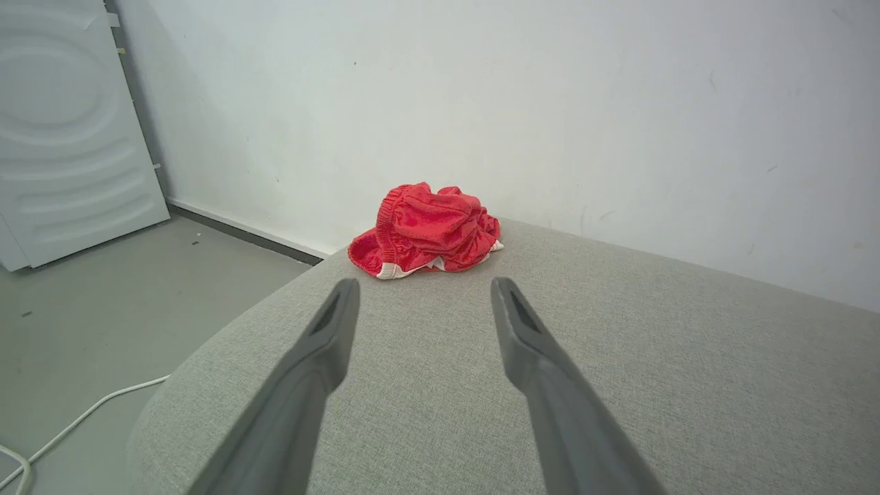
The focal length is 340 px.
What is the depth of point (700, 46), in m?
0.446
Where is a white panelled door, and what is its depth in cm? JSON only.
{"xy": [62, 130], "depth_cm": 90.2}
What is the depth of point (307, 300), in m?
0.353
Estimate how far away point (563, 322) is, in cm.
30.3
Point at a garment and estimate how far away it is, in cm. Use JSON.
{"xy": [427, 230], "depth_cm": 34.2}
